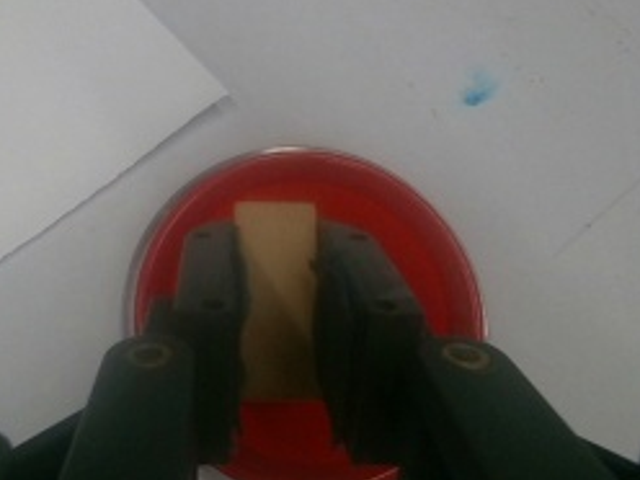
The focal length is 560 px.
The camera is separated from the surface at column 163, row 411 by 60 mm.
In the depth comparison of the tan block at column 277, row 298 and the red dish at column 432, row 264, the closer one is the tan block.
The distance between the lens and the surface at column 550, row 34 is 178 mm.
